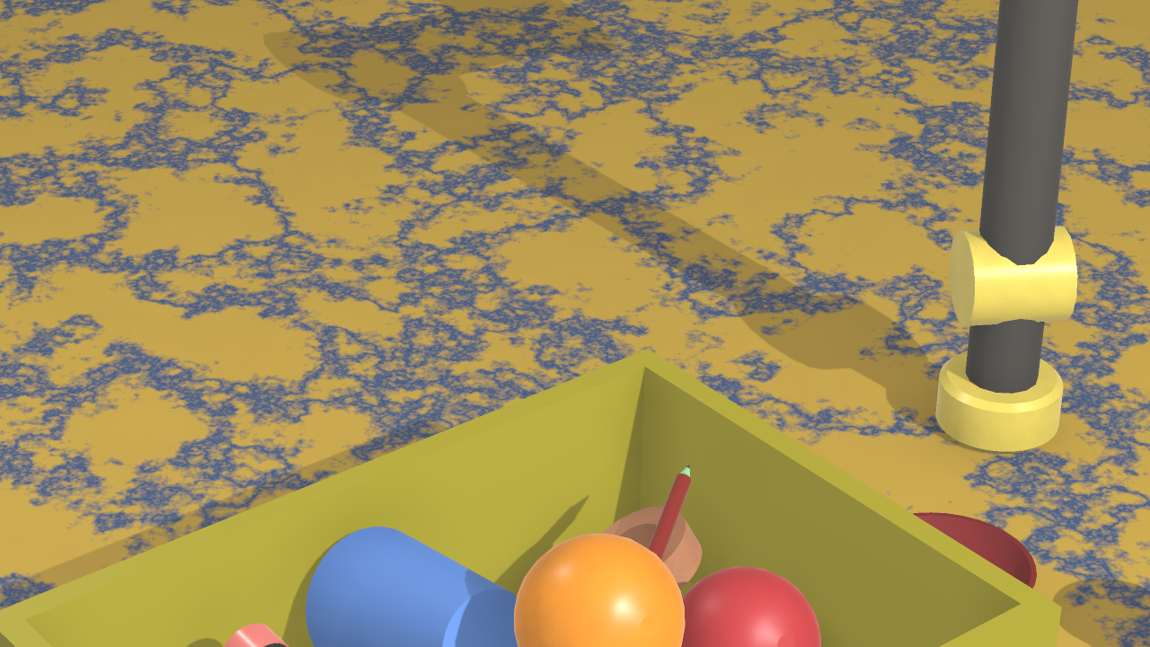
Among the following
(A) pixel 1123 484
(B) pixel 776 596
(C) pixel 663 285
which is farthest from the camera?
(C) pixel 663 285

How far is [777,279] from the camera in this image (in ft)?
5.827

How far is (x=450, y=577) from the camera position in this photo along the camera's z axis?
128.8cm

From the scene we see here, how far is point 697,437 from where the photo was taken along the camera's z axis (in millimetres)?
1424

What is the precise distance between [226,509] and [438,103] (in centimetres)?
55.3

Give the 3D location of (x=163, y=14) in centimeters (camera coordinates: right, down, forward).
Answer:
(-32.7, -24.6, 214.1)

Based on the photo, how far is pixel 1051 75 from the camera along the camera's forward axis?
1.491 meters

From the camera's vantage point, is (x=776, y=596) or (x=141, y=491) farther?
(x=141, y=491)

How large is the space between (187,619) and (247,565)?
0.128 feet

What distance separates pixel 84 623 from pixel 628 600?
25.9 centimetres

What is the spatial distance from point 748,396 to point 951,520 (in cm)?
19.1

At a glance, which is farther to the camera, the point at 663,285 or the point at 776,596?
the point at 663,285

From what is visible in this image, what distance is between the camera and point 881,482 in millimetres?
1567

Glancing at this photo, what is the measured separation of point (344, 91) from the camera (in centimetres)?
202.1

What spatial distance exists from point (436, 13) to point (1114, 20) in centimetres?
54.4

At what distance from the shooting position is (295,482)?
61.34 inches

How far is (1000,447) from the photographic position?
1.588 meters

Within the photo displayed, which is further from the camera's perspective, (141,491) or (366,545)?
(141,491)

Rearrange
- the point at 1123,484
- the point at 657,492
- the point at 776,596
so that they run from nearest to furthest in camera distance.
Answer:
the point at 776,596, the point at 657,492, the point at 1123,484

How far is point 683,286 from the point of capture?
5.797ft

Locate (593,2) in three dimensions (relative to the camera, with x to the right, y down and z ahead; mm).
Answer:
(15, -260, 2175)

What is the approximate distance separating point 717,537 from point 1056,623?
0.234 metres

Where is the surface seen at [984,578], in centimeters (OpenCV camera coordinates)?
(19.4, 12.1, 127.6)
